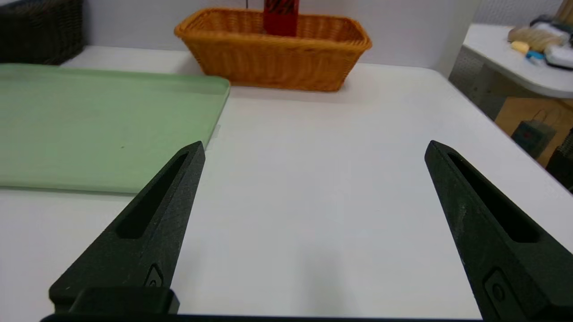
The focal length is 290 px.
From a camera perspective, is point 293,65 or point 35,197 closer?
point 35,197

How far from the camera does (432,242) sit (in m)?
0.249

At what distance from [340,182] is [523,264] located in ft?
0.784

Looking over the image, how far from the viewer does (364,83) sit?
523mm

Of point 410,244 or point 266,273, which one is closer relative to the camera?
point 266,273

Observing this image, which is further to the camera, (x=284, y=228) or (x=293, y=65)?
(x=293, y=65)

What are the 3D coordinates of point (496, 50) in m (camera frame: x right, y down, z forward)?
(0.579, -0.315, 0.804)

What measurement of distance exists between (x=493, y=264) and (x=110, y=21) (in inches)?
28.29

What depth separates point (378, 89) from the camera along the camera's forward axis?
1.668 ft

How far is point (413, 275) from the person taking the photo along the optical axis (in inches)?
8.76

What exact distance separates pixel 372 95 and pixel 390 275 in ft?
1.092

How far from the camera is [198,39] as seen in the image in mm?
402

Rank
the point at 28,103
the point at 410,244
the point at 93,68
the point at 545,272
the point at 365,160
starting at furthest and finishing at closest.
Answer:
the point at 93,68, the point at 28,103, the point at 365,160, the point at 410,244, the point at 545,272

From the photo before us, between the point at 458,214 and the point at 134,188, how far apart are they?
26.9 centimetres

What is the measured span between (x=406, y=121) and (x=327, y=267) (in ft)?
0.919

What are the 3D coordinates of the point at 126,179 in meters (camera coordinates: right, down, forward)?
(-0.160, 0.016, 0.285)

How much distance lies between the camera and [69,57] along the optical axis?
527mm

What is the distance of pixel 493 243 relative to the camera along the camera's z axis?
0.245 ft

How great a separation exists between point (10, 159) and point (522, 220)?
41.3cm

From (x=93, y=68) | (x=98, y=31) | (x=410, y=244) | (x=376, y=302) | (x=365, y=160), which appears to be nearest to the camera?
(x=376, y=302)

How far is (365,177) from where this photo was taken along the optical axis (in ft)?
1.022

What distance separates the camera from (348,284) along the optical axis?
21.3cm

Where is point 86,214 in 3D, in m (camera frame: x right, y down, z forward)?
(-0.175, 0.045, 0.249)
